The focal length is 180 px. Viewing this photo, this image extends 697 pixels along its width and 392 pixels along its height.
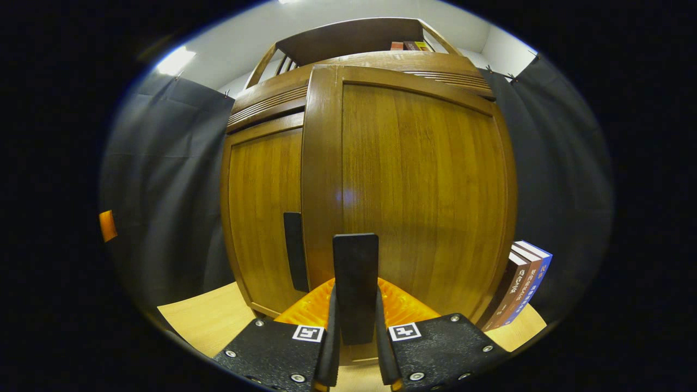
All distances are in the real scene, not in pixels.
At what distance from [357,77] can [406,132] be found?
0.328 ft

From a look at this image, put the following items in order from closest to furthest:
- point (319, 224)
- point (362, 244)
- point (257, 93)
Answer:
point (362, 244) → point (319, 224) → point (257, 93)

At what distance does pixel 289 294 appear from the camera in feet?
0.77

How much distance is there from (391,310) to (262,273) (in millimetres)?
248

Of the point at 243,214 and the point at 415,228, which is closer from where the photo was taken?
the point at 415,228

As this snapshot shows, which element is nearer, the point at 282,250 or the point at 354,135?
the point at 354,135

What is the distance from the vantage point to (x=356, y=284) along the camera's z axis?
114mm

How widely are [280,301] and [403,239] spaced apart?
25.0 cm

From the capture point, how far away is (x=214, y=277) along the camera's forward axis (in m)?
0.56

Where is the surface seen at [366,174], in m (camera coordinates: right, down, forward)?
(0.017, -0.030, 0.176)

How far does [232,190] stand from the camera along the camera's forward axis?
0.26m

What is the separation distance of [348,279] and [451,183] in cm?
16.0

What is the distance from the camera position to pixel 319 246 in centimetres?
16.5

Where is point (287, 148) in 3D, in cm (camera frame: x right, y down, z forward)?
(-8.6, -8.1, 21.9)

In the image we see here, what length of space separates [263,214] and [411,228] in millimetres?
206

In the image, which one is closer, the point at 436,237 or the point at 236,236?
the point at 436,237

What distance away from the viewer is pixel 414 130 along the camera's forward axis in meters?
0.17

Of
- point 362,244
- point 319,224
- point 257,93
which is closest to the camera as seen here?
point 362,244

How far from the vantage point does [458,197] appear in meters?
0.18

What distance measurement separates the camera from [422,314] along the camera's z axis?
0.08 m

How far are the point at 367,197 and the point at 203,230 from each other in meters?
0.79

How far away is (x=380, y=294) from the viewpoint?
11.0cm

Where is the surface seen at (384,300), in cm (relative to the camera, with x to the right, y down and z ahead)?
(2.4, 8.1, 10.3)
